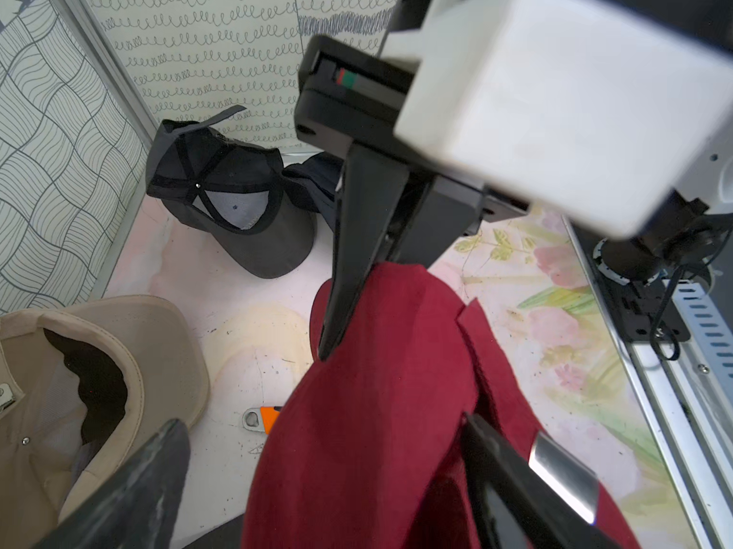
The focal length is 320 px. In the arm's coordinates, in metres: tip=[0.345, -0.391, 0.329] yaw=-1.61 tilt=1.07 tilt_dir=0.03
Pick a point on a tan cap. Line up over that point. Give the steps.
Tan cap: at (16, 492)
Spot straight below the gripper: (361, 475)
Error right in the image ≈ -0.363 m
Error up in the image ≈ -0.015 m
Image right, in the arm's axes = (cos(yaw), sin(yaw)) = (cos(-1.61), sin(-1.61)) = (-0.039, -0.999)
Image up, in the arm's axes = (-sin(yaw), cos(yaw)) = (0.999, -0.039)
Move = error right × image right + error up × image up = -0.363 × (-0.039, -0.999) + (-0.015) × (0.999, -0.039) = (-0.001, 0.363) m
Target = tip + move = (0.345, -0.391) + (-0.001, 0.363) = (0.344, -0.028) m
Distance to move = √((-0.001)² + 0.363²) = 0.363 m
Already lined up (within 0.02 m)? 0.363 ≥ 0.02, so no
